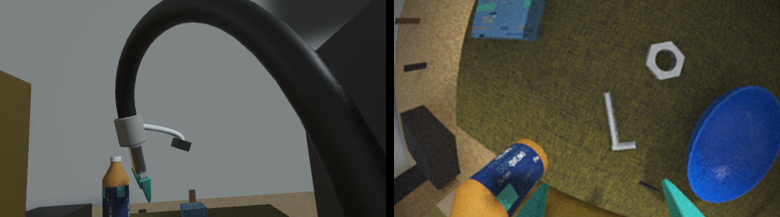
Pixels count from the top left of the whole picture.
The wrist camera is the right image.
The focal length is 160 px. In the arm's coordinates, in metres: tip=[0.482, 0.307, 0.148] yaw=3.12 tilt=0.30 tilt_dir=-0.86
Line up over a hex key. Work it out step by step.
Hex key: at (613, 125)
Spot straight below the gripper: (615, 138)
Gap right in the picture ≈ -0.003 m
Gap up in the picture ≈ 0.018 m
Picture right, in the arm's axes = (cos(yaw), sin(yaw)) = (cos(3.12), sin(3.12)) = (-1.000, 0.022)
Picture up, in the arm's axes = (-sin(yaw), cos(yaw)) = (-0.022, -1.000)
Move = gap right · picture right + gap up · picture up = -0.003 · (-1.000, 0.022) + 0.018 · (-0.022, -1.000) = (0.003, -0.018) m
Target = tip + move = (0.482, 0.307) + (0.003, -0.018) = (0.485, 0.289) m
Distance to move = √(0.003² + (-0.018)²) = 0.018 m
Lined up before the move (within 0.02 m)? 0.018 < 0.02, so yes
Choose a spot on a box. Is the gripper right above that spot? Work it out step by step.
Box: at (509, 14)
Spot straight below the gripper: (615, 138)
Gap right in the picture ≈ -0.131 m
Gap up in the picture ≈ 0.163 m
Picture right, in the arm's axes = (cos(yaw), sin(yaw)) = (cos(3.12), sin(3.12)) = (-1.000, 0.022)
Picture up, in the arm's axes = (-sin(yaw), cos(yaw)) = (-0.022, -1.000)
Move = gap right · picture right + gap up · picture up = -0.131 · (-1.000, 0.022) + 0.163 · (-0.022, -1.000) = (0.127, -0.166) m
Target = tip + move = (0.482, 0.307) + (0.127, -0.166) = (0.609, 0.141) m
Distance to move = √(0.127² + (-0.166)²) = 0.209 m
Lined up (within 0.02 m)? 0.209 ≥ 0.02, so no
